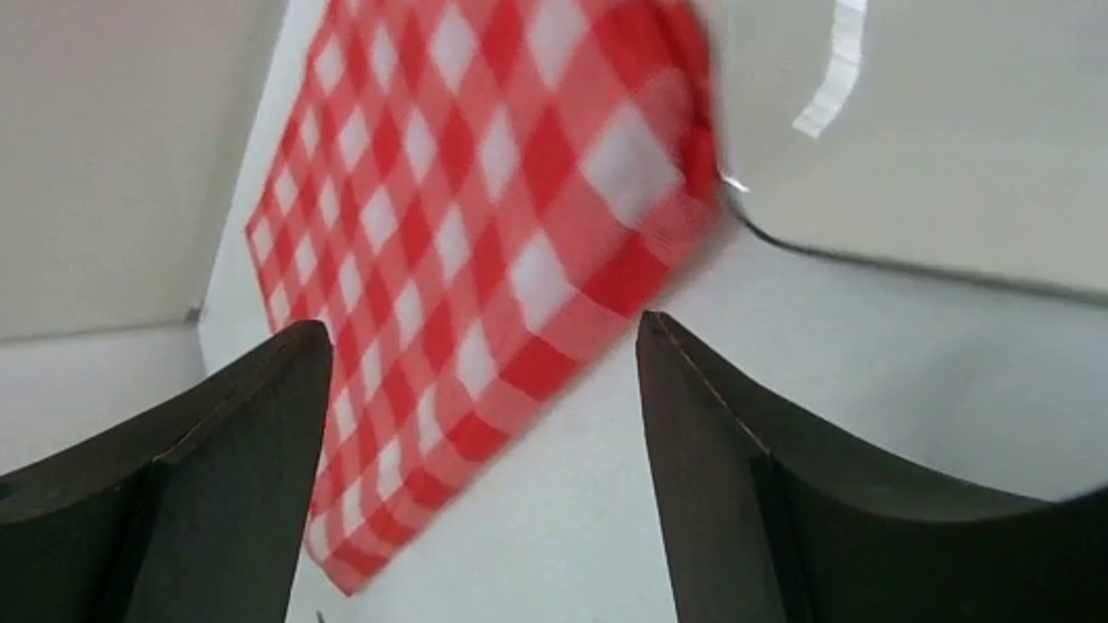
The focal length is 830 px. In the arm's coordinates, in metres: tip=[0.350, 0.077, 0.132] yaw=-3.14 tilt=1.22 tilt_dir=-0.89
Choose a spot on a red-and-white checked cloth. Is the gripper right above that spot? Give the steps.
Red-and-white checked cloth: pixel (492, 182)
Where the gripper would land: (878, 286)
Offset right in the picture ~ -0.157 m
Offset up in the picture ~ 0.027 m
Picture right, in the arm's axes = (cos(yaw), sin(yaw)) = (cos(-3.14), sin(-3.14)) = (-1.000, -0.002)
Picture up, in the arm's axes = (-sin(yaw), cos(yaw)) = (0.002, -1.000)
Move = offset right * picture right + offset up * picture up = -0.157 * (-1.000, -0.002) + 0.027 * (0.002, -1.000) = (0.157, -0.027) m
New position = tip + move = (0.350, 0.077) + (0.157, -0.027) = (0.507, 0.050) m
Length of the move = sqrt(0.157**2 + (-0.027)**2) = 0.159 m
Lined up (within 0.02 m)? 0.159 >= 0.02, so no
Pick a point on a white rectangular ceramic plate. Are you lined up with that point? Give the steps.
White rectangular ceramic plate: pixel (948, 53)
Where the gripper would land: (878, 286)
Offset right in the picture ~ 0.018 m
Offset up in the picture ~ 0.055 m
Picture right, in the arm's axes = (cos(yaw), sin(yaw)) = (cos(-3.14), sin(-3.14)) = (-1.000, -0.002)
Picture up, in the arm's axes = (-sin(yaw), cos(yaw)) = (0.002, -1.000)
Move = offset right * picture right + offset up * picture up = 0.018 * (-1.000, -0.002) + 0.055 * (0.002, -1.000) = (-0.018, -0.055) m
New position = tip + move = (0.350, 0.077) + (-0.018, -0.055) = (0.332, 0.022) m
Length of the move = sqrt((-0.018)**2 + (-0.055)**2) = 0.058 m
Lined up (within 0.02 m)? 0.058 >= 0.02, so no
